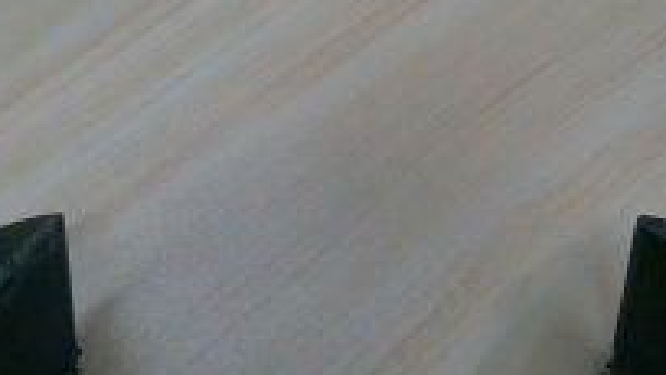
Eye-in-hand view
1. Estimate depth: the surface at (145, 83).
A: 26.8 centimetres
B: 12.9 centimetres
B
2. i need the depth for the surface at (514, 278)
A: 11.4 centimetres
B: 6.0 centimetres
A
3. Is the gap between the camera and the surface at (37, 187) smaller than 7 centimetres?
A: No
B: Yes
A
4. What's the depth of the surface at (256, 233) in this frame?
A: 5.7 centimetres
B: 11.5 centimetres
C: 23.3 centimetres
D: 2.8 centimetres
B
